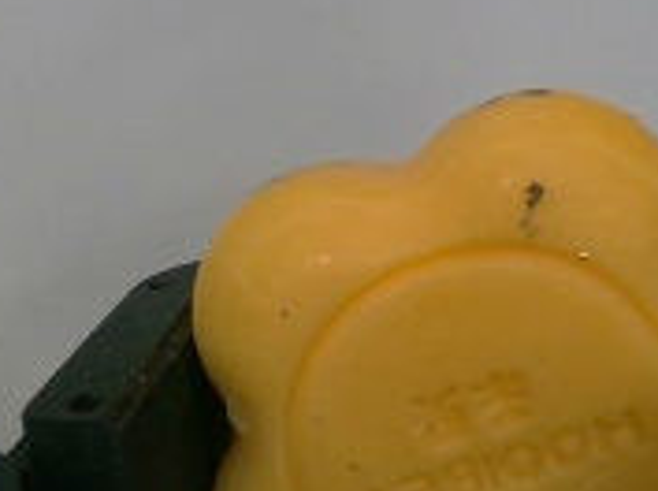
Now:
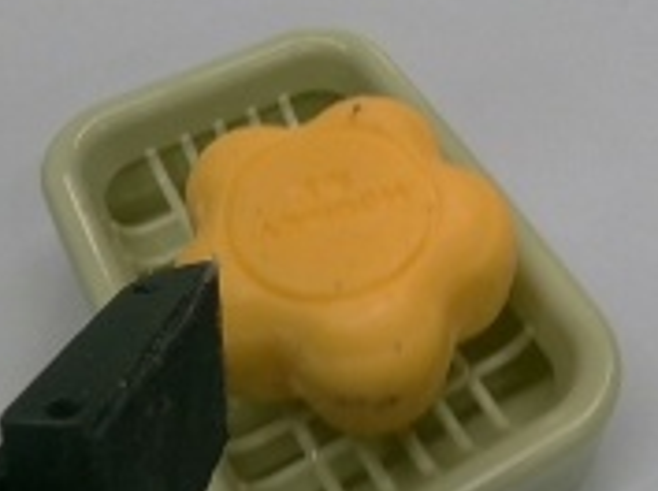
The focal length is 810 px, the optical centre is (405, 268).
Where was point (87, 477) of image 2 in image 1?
on the gripper
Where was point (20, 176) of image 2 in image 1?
out of view
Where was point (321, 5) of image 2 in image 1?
out of view
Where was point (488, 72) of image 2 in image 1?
out of view
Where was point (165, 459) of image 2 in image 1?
on the gripper
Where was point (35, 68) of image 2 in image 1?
out of view
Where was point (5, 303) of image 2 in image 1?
out of view
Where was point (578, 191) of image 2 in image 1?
out of view
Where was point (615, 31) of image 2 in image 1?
out of view
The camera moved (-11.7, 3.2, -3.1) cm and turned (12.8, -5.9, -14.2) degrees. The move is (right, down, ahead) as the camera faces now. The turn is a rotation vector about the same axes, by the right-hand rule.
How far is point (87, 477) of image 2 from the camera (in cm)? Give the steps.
Same point in image 1: it moves with the camera, so can't triangulate
Depth: about 6.5 cm
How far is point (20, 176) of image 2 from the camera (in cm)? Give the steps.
Same point in image 1: out of view, so can't triangulate
Depth: about 21.3 cm
